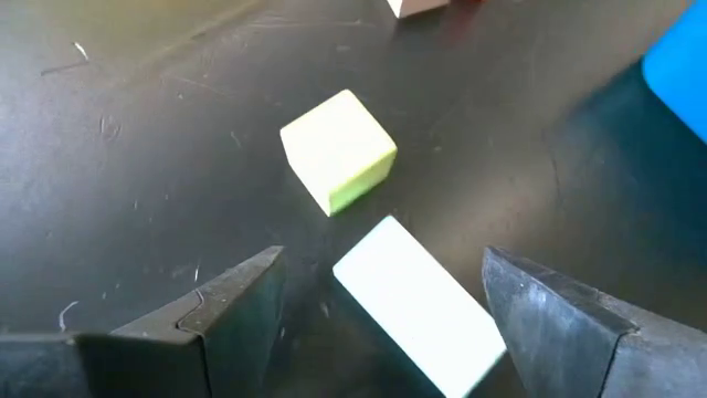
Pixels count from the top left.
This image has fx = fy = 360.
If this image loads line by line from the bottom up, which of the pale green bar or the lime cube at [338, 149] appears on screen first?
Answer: The pale green bar.
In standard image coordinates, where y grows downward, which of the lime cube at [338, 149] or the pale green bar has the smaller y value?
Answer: The lime cube.
